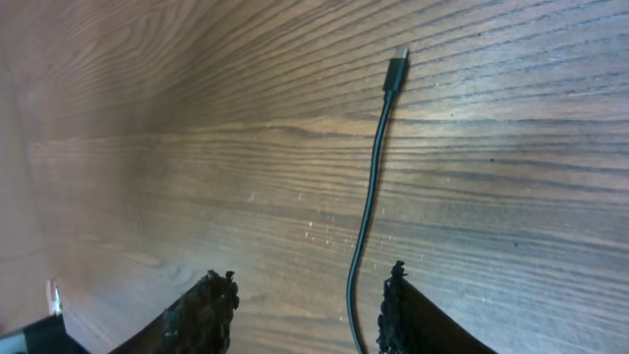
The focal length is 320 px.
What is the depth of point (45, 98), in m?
0.54
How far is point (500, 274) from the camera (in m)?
0.18
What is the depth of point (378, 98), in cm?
20.9
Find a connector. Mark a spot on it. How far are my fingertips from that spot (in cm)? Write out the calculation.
Where the fingertips would meet: at (311, 292), depth ≈ 9.5 cm
Connector: at (398, 64), depth ≈ 19.0 cm
Forward = object depth − fingertip depth = 19.0 − 9.5 = 9.5 cm
Right of the fingertips ≈ 5.2 cm
Down from the fingertips ≈ -10.1 cm
Straight-line distance = √(forward² + right² + down²) = √(9.5² + 5.2² + (-10.1)²) = 14.8 cm
